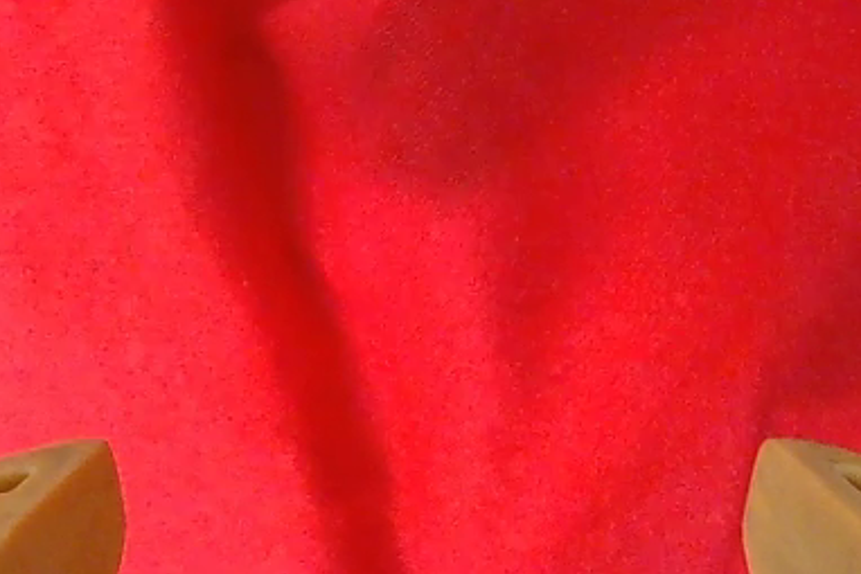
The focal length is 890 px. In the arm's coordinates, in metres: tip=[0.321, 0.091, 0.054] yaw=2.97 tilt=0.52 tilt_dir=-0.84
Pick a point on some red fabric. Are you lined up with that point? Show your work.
Red fabric: at (436, 88)
Spot straight below the gripper: (544, 360)
Error right in the image ≈ -0.016 m
Error up in the image ≈ 0.039 m
Image right, in the arm's axes = (cos(yaw), sin(yaw)) = (cos(2.97), sin(2.97)) = (-0.985, 0.171)
Image up, in the arm's axes = (-sin(yaw), cos(yaw)) = (-0.171, -0.985)
Move = error right × image right + error up × image up = -0.016 × (-0.985, 0.171) + 0.039 × (-0.171, -0.985) = (0.009, -0.041) m
Target = tip + move = (0.321, 0.091) + (0.009, -0.041) = (0.330, 0.050) m
Length of the move = √(0.009² + (-0.041)²) = 0.042 m
Lined up (within 0.02 m)? 0.042 ≥ 0.02, so no
